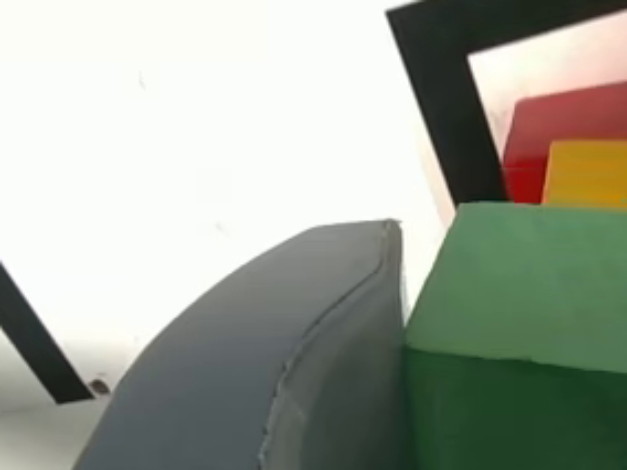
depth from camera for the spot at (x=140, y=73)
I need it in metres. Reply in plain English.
The depth of the spot at (x=140, y=73) is 0.27m.
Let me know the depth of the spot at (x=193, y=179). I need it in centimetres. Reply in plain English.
In camera coordinates, the spot at (x=193, y=179) has a depth of 29cm.
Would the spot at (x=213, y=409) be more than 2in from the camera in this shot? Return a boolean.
True
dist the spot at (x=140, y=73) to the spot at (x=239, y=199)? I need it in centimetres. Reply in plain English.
The distance separating the spot at (x=140, y=73) and the spot at (x=239, y=199) is roughly 5cm.
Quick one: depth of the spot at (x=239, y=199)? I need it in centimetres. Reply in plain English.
The camera sees the spot at (x=239, y=199) at a depth of 28cm.
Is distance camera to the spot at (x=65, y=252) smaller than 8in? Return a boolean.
False
